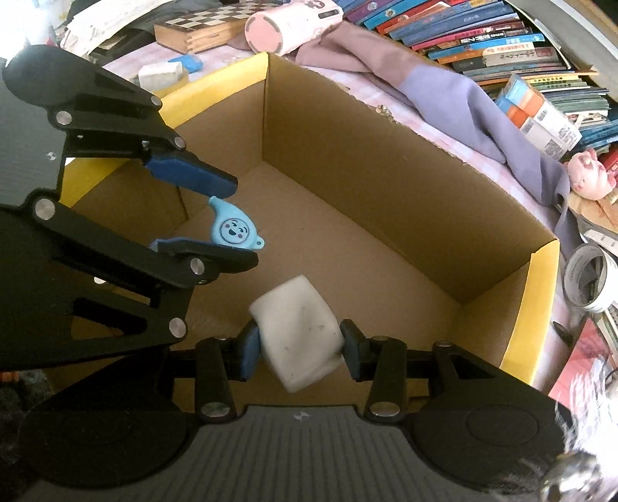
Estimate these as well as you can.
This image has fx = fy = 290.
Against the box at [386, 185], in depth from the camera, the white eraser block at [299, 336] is closer.
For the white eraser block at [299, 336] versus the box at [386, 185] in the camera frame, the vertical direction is down.
